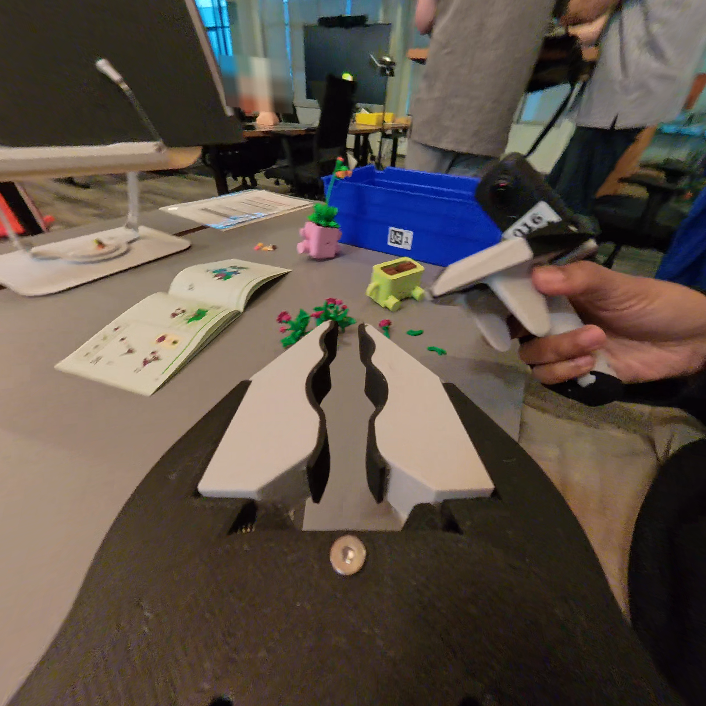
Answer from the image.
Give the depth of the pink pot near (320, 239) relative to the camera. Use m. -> 0.451 m.
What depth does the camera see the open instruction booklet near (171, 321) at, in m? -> Approximately 0.307 m.
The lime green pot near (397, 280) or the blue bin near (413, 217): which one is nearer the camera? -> Going with the lime green pot.
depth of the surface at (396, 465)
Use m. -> About 0.069 m.
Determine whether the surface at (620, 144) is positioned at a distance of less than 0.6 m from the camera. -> nope
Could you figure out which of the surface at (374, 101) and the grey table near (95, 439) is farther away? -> The more distant is the surface at (374, 101).
